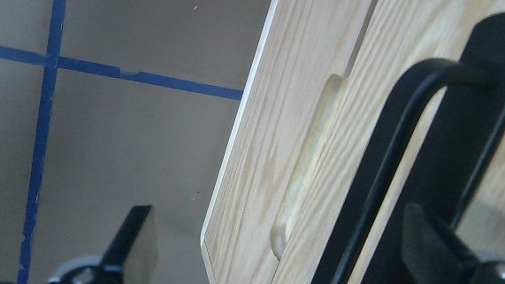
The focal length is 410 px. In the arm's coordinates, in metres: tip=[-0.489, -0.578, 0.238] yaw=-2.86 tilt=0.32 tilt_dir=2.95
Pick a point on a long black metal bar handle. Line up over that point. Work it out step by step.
Long black metal bar handle: pixel (358, 197)
Spot straight below the gripper: (192, 72)
Gap right in the image: about 0.025 m
Gap up in the image: about 0.014 m (measured in the arm's xy plane; from this camera angle, the point appears below the landing spot)
Image right, in the arm's axes = (cos(yaw), sin(yaw)) = (cos(-2.86), sin(-2.86)) = (-0.961, -0.278)
Image up, in the arm's axes = (-sin(yaw), cos(yaw)) = (0.278, -0.961)
Move = gap right * image right + gap up * image up = 0.025 * (-0.961, -0.278) + 0.014 * (0.278, -0.961) = (-0.020, -0.020) m
Goal = tip + move = (-0.489, -0.578) + (-0.020, -0.020) = (-0.509, -0.598) m
Distance to move = sqrt((-0.020)^2 + (-0.020)^2) = 0.028 m
Lined up to begin with (within 0.02 m)? 0.028 >= 0.02, so no
